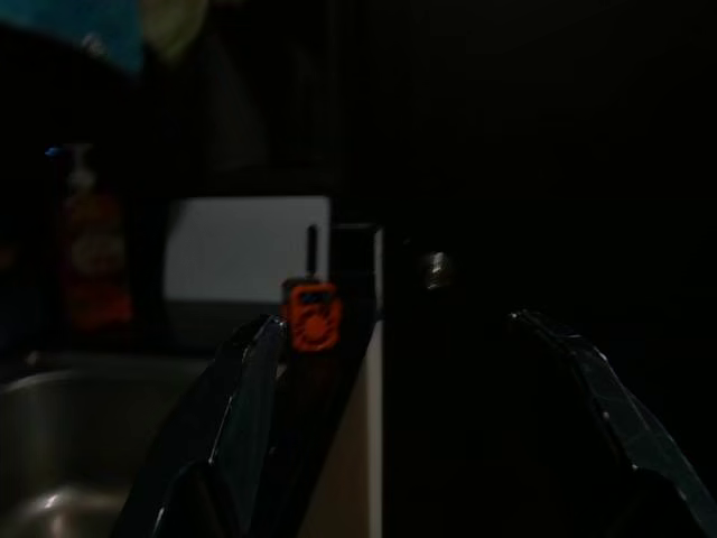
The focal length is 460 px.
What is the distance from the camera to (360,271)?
838mm

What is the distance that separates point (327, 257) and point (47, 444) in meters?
0.488

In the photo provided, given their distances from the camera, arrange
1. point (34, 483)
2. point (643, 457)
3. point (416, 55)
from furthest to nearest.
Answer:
point (416, 55)
point (34, 483)
point (643, 457)

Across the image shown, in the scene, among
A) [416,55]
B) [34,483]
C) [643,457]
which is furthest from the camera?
[416,55]

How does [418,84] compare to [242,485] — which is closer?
[242,485]

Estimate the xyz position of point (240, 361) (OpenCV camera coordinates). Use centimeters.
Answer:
(-2.2, 1.7, 8.4)

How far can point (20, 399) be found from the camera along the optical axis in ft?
1.836

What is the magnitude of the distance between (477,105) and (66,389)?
2.549 ft

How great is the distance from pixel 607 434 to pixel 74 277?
735mm

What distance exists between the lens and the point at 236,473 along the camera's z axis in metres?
0.073

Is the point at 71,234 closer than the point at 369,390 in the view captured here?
Yes

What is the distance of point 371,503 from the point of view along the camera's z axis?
0.906m

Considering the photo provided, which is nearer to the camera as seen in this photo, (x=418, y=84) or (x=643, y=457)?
(x=643, y=457)

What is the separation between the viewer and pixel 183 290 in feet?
2.740

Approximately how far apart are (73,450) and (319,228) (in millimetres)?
492

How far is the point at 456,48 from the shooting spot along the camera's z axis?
806 mm

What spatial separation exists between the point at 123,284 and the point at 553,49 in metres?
0.819

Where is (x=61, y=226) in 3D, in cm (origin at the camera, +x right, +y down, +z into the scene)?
(-42.1, -5.5, 63.3)

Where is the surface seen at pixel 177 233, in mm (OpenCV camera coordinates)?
(-341, -60, 840)

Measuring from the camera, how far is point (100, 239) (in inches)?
25.88

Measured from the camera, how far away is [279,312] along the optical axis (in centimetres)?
77.9

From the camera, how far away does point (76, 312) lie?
25.80 inches

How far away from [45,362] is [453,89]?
0.768m
